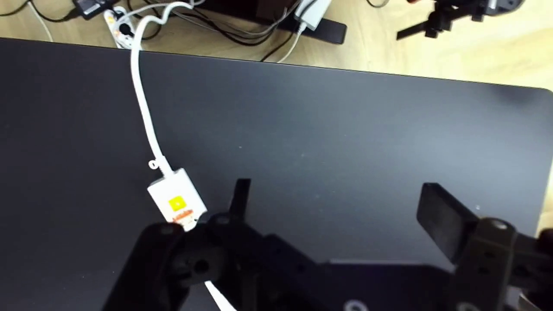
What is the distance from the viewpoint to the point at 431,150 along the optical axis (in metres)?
0.529

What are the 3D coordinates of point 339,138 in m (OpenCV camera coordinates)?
(0.097, -0.029, 0.505)

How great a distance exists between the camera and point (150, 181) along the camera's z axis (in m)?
0.478

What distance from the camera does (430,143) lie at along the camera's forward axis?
52.6 centimetres

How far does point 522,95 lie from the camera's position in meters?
0.533

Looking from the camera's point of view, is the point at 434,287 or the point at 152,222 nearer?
the point at 434,287

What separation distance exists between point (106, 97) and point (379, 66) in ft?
3.602

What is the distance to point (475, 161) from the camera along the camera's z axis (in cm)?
54.3

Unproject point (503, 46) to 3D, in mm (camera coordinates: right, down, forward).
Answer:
(946, -463, 1331)

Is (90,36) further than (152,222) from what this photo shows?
Yes

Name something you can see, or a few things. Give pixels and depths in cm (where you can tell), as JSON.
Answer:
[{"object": "black tabletop", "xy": [311, 129], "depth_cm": 49.6}, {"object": "wood floor", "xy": [367, 47], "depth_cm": 126.6}, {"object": "yellow square label", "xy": [177, 203], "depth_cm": 45.9}, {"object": "black box", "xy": [93, 7]}]

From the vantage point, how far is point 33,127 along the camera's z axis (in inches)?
17.36

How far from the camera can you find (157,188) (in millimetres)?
450

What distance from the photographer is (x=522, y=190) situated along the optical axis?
1.858 ft

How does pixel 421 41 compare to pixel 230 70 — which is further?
pixel 421 41

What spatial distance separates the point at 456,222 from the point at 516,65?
159.9cm

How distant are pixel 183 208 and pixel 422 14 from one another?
4.147 ft

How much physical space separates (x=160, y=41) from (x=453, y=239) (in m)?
1.233
